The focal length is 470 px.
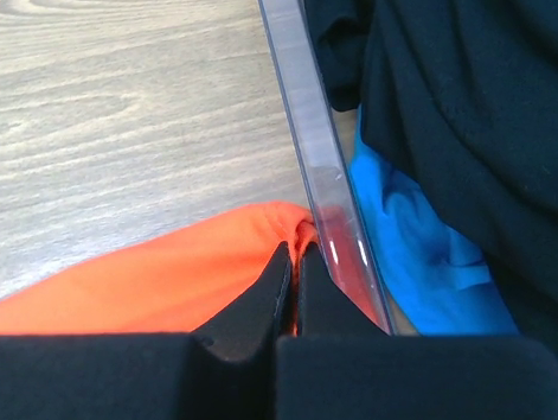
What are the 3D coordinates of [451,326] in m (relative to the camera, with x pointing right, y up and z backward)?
(0.080, -0.054, -0.212)

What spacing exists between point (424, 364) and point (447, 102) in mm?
154

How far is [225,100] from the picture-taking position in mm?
260

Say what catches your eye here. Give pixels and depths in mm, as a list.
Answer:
- black t-shirt (504, 59): 159 mm

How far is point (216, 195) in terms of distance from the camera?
0.25 metres

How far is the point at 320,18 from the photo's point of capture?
0.735 ft

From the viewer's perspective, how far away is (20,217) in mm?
264

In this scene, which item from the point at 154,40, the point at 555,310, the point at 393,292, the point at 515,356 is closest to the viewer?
the point at 515,356

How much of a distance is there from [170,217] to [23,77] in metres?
0.12

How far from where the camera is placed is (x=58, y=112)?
27.0 cm

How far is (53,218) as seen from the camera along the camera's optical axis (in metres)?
0.26

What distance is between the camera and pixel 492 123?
15.9 cm

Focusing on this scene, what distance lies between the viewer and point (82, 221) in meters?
0.26

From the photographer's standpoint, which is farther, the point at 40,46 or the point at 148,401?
the point at 40,46

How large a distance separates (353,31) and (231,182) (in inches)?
3.92

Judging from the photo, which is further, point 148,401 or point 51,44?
point 51,44

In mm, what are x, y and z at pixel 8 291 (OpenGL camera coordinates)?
(-142, -43, -259)

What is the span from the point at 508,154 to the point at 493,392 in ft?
0.47
